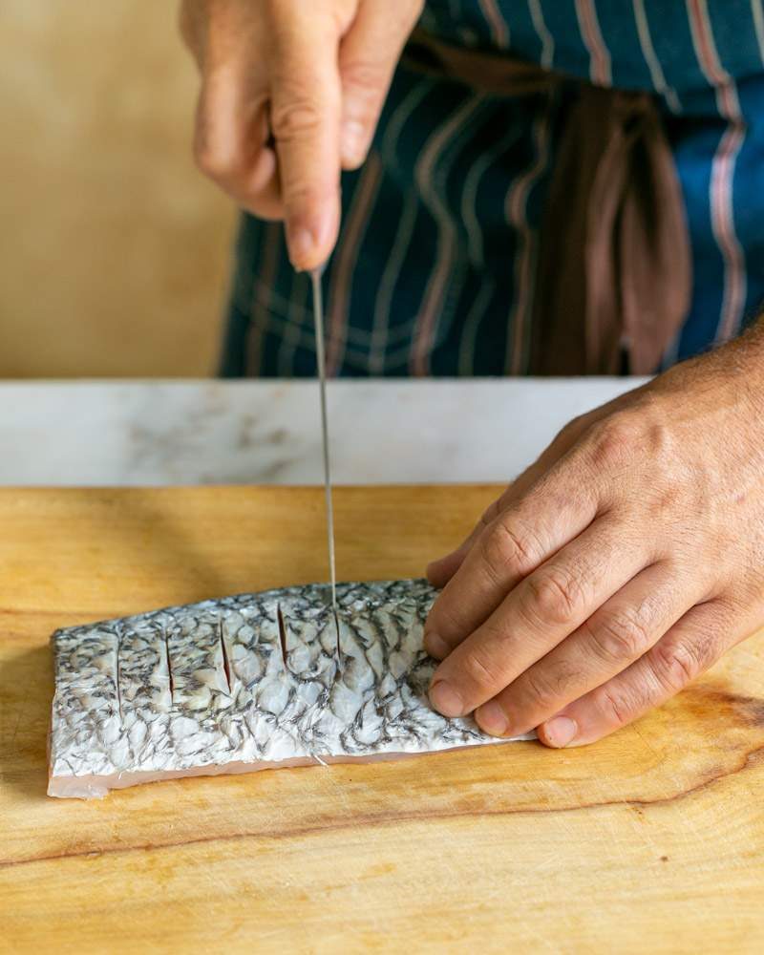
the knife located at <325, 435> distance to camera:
0.665 m
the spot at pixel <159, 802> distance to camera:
0.606 m
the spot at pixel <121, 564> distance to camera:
0.704 m
